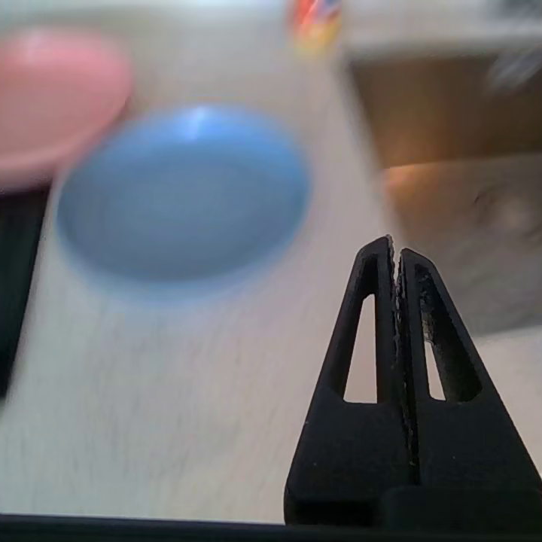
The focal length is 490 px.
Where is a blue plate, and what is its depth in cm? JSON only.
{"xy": [182, 202], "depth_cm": 43.0}
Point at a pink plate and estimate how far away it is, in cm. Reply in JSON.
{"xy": [8, 106], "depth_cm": 48.8}
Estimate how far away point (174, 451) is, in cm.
31.5
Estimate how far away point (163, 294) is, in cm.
37.4
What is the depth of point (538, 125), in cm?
75.9
